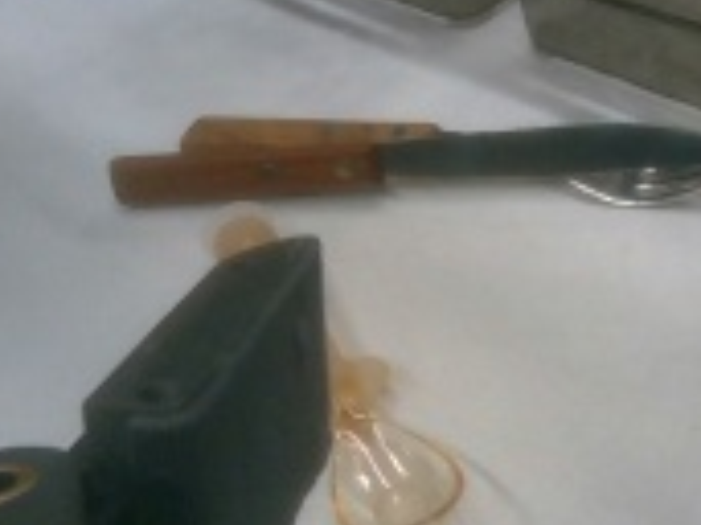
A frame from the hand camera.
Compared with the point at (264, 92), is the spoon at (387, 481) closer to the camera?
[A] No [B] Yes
[B]
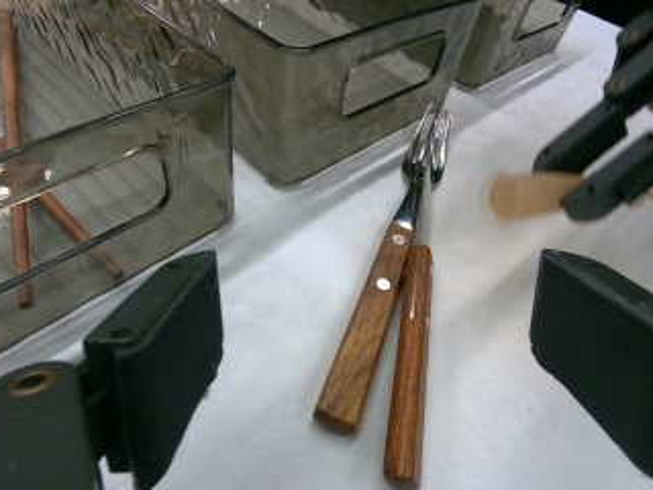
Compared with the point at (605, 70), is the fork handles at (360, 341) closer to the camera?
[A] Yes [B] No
[A]
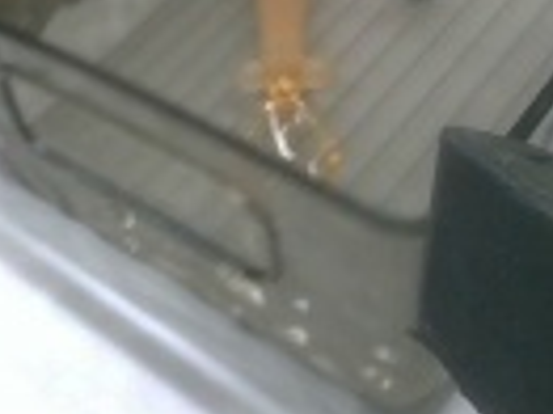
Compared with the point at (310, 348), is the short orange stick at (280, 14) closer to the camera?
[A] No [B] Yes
[A]
